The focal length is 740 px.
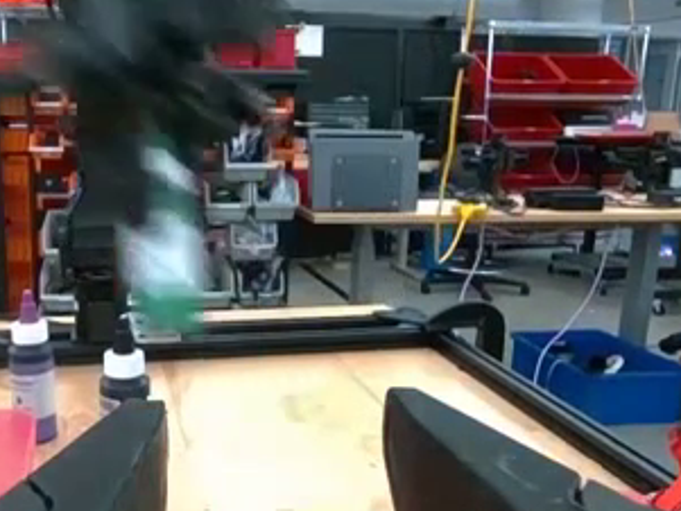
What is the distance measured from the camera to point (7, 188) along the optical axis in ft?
7.97

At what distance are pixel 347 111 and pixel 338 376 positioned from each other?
2.83 metres

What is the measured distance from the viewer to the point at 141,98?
0.37 metres

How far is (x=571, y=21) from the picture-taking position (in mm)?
5171

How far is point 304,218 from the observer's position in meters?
2.35

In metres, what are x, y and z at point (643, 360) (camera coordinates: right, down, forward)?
(0.976, 0.351, 2.602)

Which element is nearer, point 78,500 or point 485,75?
point 78,500

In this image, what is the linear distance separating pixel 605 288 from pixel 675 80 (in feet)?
6.57

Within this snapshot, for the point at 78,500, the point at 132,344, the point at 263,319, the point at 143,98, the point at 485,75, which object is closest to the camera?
the point at 78,500

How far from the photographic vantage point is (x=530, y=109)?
325.4cm

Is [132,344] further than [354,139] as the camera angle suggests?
No

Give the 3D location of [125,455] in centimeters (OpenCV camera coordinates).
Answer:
(-2.3, 2.2, 7.6)

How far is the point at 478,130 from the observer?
3078 mm

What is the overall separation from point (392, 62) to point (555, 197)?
1.68 m

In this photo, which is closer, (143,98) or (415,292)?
(143,98)

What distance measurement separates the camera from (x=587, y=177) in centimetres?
309.7

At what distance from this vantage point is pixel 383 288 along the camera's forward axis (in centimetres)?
339.4

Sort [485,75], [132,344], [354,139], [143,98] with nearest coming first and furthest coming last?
[143,98], [132,344], [354,139], [485,75]

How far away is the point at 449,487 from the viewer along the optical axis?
8.6 centimetres

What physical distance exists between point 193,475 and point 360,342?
0.33 m

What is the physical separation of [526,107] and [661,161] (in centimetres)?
55.1

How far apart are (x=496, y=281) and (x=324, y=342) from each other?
306.5 centimetres

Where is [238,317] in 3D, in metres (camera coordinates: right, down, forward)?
(-0.121, 0.073, 0.849)
